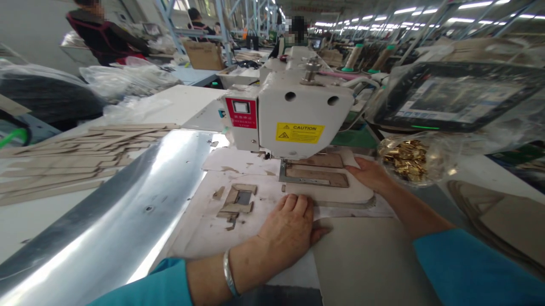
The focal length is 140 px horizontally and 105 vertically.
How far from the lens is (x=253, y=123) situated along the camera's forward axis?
19.0 centimetres

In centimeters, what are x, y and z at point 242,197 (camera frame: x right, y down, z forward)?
(-7.1, 12.4, 29.4)

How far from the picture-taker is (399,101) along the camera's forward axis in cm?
25.2

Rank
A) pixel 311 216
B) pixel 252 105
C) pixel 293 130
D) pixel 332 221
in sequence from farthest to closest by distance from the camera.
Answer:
pixel 332 221
pixel 311 216
pixel 293 130
pixel 252 105

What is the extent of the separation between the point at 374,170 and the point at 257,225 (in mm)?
282

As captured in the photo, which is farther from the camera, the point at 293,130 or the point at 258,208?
the point at 258,208

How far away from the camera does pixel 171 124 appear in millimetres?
512

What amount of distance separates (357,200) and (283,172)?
18.4 cm

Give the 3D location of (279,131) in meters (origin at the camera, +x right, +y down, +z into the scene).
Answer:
(0.006, -0.043, 0.192)

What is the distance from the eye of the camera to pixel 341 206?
293 millimetres

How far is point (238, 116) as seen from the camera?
182 mm

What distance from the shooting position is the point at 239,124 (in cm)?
19.3

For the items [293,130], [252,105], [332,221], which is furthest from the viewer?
[332,221]

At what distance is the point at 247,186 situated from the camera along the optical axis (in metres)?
0.310

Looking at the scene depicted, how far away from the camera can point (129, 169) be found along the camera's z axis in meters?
0.373

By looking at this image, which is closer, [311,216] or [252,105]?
[252,105]

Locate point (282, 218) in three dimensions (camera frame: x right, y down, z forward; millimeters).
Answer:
(12, 140, 223)

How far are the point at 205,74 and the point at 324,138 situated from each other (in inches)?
64.85

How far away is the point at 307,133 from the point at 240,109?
97mm

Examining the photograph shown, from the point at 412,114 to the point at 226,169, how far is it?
43.6 cm

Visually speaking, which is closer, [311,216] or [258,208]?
[311,216]

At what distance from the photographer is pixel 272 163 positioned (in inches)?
14.72

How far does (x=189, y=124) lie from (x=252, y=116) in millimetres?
461
